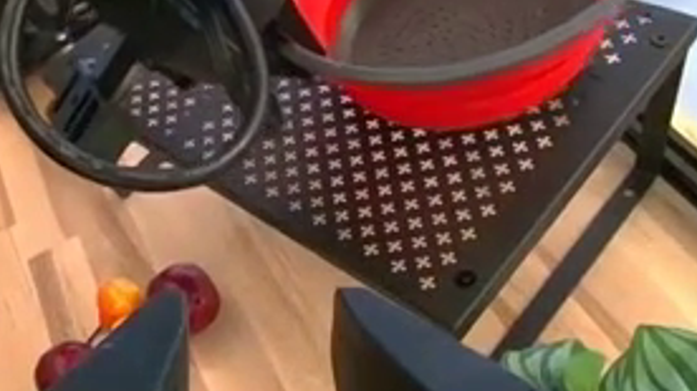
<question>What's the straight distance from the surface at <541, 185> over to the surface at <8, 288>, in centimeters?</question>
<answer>39.6 cm.</answer>
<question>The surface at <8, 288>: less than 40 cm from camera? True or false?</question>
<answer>False.</answer>
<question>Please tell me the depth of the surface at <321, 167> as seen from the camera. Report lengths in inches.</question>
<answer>17.1 in.</answer>
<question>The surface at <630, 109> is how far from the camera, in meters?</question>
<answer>0.429 m.</answer>
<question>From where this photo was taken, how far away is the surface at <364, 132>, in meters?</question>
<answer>0.445 m.</answer>
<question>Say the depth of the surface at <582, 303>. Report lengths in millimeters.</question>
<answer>519 mm.</answer>
